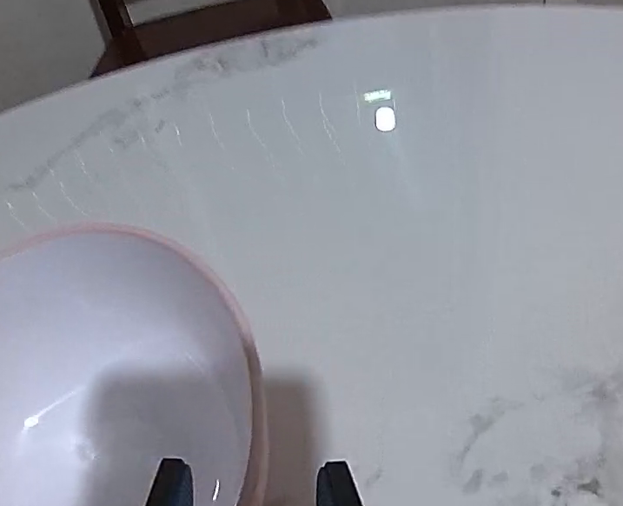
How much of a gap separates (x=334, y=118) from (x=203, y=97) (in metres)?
0.10

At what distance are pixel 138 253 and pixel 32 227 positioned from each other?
7.12 inches

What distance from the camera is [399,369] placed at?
0.21m

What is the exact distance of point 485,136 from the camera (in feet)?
0.96

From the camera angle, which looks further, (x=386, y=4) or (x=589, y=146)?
(x=386, y=4)

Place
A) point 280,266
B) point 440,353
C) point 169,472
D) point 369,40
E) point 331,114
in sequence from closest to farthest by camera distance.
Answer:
point 169,472, point 440,353, point 280,266, point 331,114, point 369,40

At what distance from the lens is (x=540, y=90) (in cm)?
31.6

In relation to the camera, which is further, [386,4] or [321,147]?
[386,4]

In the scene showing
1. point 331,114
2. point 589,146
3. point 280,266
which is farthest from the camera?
point 331,114

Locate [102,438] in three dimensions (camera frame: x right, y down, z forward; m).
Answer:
(-0.087, 0.076, 0.200)

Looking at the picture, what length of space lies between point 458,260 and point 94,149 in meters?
0.25

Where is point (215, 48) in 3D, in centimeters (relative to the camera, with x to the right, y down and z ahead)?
(-7.3, -16.8, 40.6)

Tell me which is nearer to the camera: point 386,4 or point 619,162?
point 619,162

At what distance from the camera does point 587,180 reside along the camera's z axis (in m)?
0.26

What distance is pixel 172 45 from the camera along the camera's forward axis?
2.483 feet

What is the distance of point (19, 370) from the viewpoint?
0.597 feet

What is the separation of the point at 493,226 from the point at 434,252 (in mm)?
35

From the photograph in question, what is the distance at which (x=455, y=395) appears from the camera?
0.20 m

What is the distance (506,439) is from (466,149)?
0.538ft

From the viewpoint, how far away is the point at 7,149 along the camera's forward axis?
379 millimetres

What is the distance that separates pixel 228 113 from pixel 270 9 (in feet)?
1.73

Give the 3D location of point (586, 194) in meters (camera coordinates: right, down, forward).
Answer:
(0.146, -0.035, 0.258)

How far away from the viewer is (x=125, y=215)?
0.30 meters
